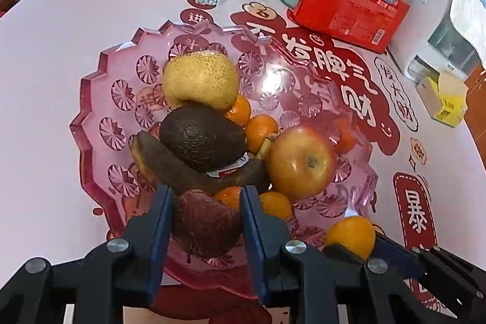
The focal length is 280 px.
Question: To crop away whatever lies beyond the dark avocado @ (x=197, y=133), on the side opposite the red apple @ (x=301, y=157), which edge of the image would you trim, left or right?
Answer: left

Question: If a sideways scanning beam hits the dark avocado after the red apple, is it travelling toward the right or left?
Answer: left

